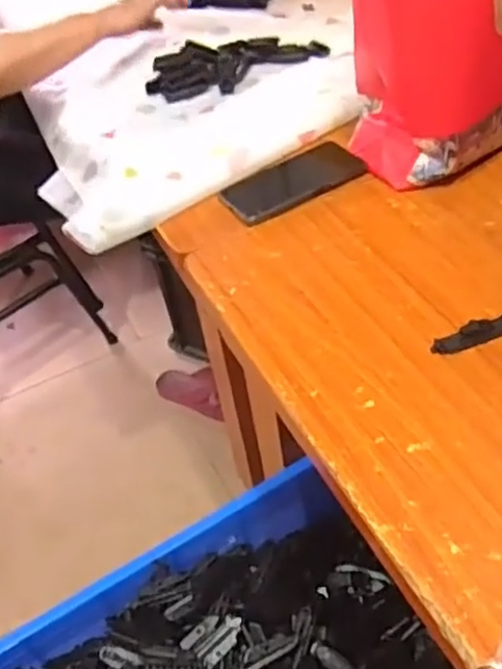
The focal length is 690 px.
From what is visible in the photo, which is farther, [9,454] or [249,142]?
[9,454]

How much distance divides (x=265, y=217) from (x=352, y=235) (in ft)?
0.333

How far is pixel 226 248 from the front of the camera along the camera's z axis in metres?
0.745

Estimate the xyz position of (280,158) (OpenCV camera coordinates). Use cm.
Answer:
(3.5, -21.1, 84.0)

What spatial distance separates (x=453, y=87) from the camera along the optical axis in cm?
71.6

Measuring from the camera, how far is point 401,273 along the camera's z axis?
713 mm

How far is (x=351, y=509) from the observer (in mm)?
531

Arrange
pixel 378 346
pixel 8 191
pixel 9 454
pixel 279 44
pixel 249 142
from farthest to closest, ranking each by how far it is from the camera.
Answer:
pixel 9 454, pixel 8 191, pixel 279 44, pixel 249 142, pixel 378 346

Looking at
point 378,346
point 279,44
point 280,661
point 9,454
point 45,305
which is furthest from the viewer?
point 45,305

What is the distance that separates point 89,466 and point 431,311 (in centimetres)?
82.8

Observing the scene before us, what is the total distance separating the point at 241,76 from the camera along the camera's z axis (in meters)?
1.003

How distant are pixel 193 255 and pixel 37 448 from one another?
72.4 centimetres

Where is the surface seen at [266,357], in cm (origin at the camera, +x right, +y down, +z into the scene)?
(1.5, 2.2, 64.1)

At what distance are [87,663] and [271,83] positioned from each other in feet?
2.590

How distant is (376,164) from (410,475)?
402 millimetres

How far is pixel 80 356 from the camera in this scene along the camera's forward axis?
1.465 m

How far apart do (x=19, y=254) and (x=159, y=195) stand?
0.586 meters

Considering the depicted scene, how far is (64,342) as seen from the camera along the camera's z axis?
1497 millimetres

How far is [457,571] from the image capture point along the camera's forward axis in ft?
1.583

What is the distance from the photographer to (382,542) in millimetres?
503

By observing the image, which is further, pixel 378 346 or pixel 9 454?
pixel 9 454

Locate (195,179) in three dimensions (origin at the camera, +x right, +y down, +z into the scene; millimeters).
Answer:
(-63, -178, 804)
